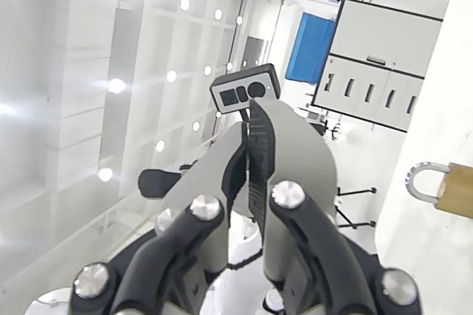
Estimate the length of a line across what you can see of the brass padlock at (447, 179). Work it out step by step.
True size ≈ 4.8 cm
Endpoints: (439, 209), (452, 162)
Size in pixels = √((452 - 439)² + (209 - 162)²) = 49 px
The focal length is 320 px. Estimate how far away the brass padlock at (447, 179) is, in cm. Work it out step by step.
Depth = focal length · true size / size in pixels = 320 · 4.8 / 49 = 31.3 cm
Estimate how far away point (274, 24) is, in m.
7.74
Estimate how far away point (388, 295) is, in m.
0.08
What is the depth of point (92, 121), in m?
4.95
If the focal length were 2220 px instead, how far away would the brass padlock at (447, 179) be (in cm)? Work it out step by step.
Depth = focal length · true size / size in pixels = 2220 · 4.8 / 49 = 217.5 cm
